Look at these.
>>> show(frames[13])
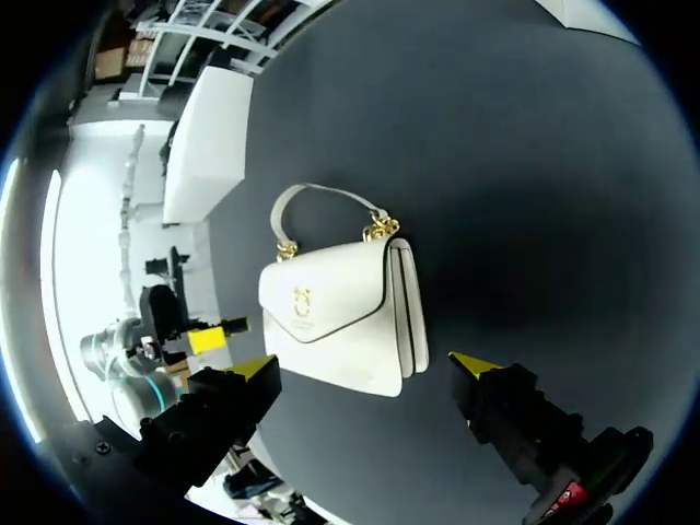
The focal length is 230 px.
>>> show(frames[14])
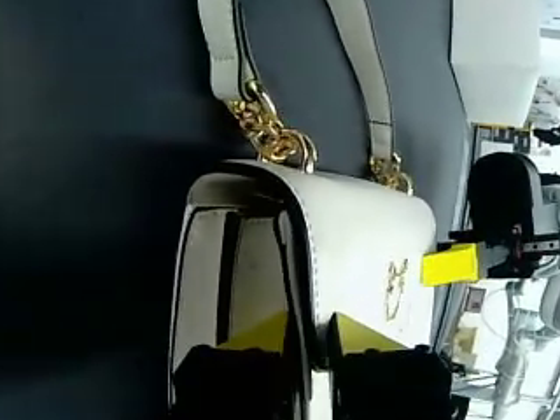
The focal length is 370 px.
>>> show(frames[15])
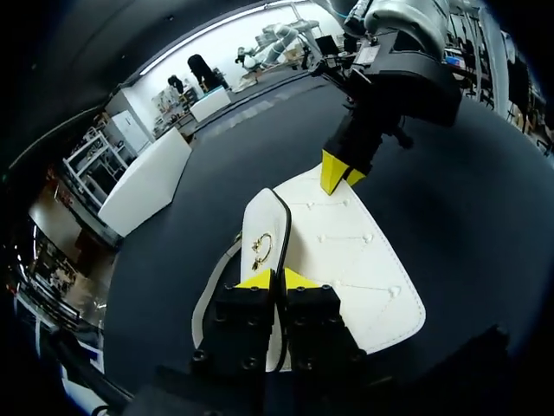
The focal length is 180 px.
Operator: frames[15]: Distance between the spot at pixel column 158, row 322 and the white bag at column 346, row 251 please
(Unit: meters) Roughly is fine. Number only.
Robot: 0.32
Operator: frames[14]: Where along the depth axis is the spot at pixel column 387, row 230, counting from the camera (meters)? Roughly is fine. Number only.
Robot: 0.17
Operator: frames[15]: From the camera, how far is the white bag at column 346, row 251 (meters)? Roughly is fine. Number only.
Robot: 0.14
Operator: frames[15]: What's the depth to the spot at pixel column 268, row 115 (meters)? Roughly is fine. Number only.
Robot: 0.64
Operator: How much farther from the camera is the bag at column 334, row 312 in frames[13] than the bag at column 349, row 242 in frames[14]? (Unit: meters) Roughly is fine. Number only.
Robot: 0.07
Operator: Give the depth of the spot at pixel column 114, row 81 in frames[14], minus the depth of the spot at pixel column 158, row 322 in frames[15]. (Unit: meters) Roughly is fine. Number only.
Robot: -0.13
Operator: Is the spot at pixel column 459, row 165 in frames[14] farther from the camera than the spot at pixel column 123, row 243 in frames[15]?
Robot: yes
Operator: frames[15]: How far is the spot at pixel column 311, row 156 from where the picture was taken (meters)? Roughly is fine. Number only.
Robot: 0.35
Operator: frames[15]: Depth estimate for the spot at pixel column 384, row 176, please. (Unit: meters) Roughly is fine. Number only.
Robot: 0.25
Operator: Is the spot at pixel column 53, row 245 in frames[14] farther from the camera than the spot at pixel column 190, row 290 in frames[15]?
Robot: no
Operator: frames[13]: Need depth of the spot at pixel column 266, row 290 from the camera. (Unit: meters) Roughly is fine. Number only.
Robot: 0.28
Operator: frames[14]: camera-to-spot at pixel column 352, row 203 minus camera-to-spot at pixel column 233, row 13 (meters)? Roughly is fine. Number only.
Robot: 0.03
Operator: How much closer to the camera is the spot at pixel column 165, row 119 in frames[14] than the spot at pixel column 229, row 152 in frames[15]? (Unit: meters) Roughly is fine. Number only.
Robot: 0.43
